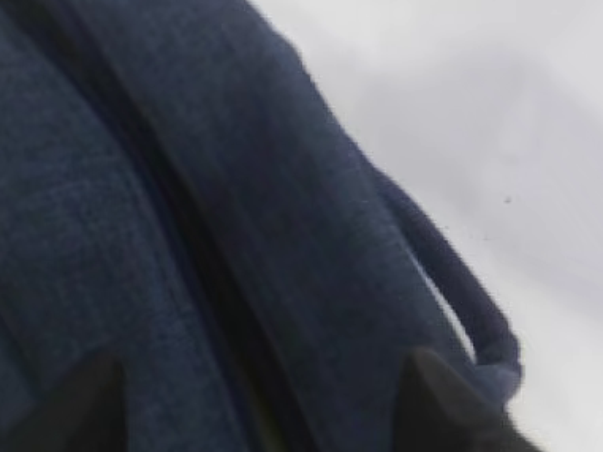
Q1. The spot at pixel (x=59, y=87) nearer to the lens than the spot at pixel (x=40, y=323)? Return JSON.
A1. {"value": false}

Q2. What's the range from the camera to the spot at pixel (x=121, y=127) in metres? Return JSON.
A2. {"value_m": 0.172}

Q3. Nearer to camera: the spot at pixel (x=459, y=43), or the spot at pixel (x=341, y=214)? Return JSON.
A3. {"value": "spot at pixel (x=341, y=214)"}

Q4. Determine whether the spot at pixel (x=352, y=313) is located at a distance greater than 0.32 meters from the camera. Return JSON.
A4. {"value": false}

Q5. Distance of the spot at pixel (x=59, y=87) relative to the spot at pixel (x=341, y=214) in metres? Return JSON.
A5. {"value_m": 0.069}

